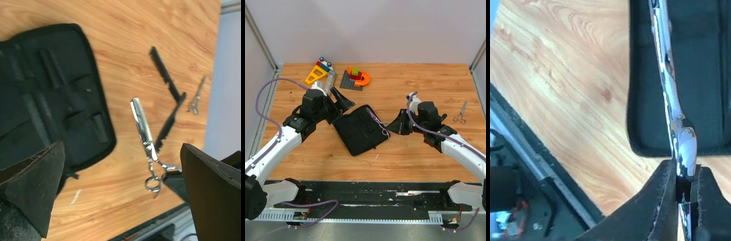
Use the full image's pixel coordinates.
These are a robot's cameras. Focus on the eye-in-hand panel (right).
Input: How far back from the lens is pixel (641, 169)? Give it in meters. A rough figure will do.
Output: Around 0.38 meters
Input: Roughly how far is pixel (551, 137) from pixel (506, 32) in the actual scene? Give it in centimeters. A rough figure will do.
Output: Around 22 centimeters
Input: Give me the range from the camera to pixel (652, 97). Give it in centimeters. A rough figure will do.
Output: Around 34 centimeters
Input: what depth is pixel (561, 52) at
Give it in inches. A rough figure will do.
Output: Around 20 inches
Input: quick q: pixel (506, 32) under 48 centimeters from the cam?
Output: No
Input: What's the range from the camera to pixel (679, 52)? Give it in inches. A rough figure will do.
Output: Around 13 inches
